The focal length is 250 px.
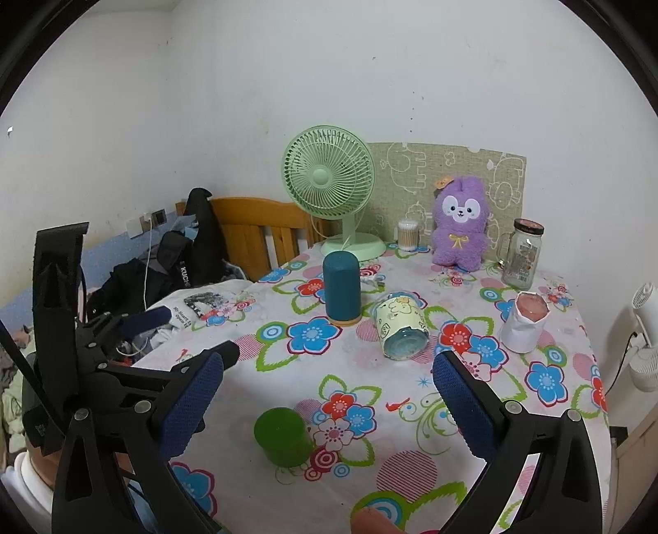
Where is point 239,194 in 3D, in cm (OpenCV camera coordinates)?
(-35.8, -35.1, 95.0)

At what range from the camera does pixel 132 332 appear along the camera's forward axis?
175 millimetres

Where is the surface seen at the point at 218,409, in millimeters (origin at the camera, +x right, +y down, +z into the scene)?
(-137, 160, 266)

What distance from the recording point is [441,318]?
38.9cm

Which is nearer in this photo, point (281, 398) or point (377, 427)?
point (377, 427)

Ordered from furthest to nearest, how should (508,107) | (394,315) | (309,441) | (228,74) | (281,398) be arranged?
(228,74), (508,107), (394,315), (281,398), (309,441)

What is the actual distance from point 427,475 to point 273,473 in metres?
0.15

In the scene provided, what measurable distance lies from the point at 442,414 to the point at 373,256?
17.29 inches

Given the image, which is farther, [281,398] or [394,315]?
[394,315]

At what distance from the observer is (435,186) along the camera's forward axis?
54.6 cm

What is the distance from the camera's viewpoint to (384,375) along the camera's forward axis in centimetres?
30.1

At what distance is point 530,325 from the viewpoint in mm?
257

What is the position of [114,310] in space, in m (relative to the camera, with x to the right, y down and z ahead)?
(-0.906, 0.125, 0.789)

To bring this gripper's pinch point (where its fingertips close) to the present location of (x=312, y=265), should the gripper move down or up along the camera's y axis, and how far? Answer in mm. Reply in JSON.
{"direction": "up", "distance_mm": 74}

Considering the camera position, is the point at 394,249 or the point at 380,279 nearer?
the point at 380,279

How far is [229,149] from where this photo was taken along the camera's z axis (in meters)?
0.87

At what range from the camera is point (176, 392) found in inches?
2.71

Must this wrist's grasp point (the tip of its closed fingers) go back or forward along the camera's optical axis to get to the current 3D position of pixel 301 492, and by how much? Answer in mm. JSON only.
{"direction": "forward", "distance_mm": 46}

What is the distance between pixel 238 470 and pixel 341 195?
0.51 metres

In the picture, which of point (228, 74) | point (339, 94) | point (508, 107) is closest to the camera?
point (508, 107)

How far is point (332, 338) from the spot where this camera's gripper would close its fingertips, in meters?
0.25

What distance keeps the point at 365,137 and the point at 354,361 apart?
22.70 inches

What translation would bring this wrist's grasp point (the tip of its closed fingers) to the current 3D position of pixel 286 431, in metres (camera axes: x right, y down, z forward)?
(-0.039, 0.100, 0.069)

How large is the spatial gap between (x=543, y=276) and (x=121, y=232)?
1.72 m

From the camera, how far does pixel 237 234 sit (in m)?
1.01

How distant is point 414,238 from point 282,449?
22.99 inches

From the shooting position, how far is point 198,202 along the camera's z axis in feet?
3.08
